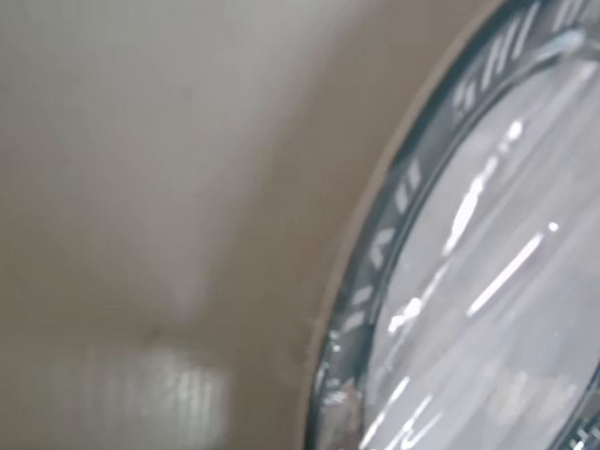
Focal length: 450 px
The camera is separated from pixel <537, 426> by 157 mm.
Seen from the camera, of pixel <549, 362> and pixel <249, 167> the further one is pixel <549, 362>.
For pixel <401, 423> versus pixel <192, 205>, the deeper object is pixel <401, 423>.
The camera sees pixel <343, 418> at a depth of 101 mm.
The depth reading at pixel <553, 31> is 90 mm.
